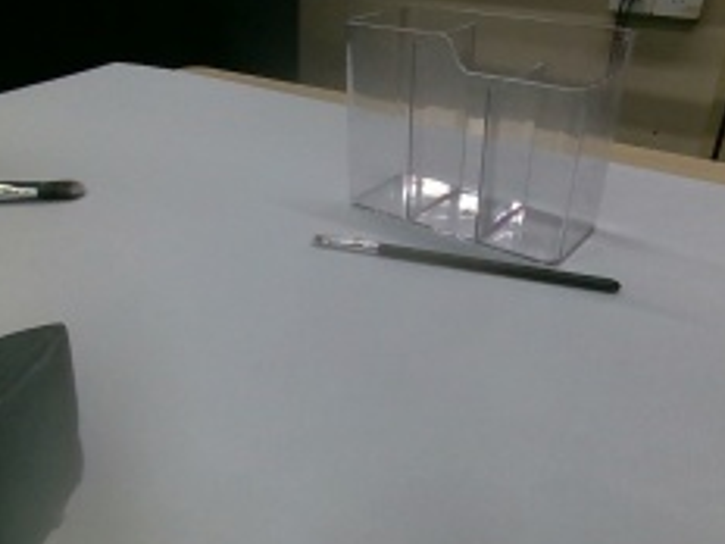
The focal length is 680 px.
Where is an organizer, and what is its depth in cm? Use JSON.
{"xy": [482, 92], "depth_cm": 30.4}
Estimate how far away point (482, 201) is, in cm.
33.0
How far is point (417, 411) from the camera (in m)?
0.242
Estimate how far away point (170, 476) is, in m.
0.217
